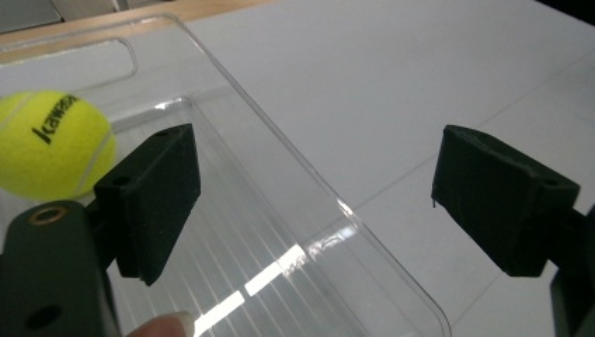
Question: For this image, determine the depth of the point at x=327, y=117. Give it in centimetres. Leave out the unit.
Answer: 28.1

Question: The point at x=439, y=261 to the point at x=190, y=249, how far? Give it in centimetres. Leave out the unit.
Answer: 16.4

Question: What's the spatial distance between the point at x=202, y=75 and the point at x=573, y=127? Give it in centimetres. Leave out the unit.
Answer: 38.1

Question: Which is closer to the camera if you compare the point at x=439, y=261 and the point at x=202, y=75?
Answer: point at x=439, y=261

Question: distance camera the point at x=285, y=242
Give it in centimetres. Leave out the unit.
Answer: 20.1

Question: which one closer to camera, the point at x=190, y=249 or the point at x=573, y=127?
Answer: point at x=190, y=249

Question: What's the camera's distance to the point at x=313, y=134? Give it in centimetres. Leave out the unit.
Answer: 26.5

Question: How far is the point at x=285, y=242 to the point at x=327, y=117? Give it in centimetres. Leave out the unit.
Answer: 13.0

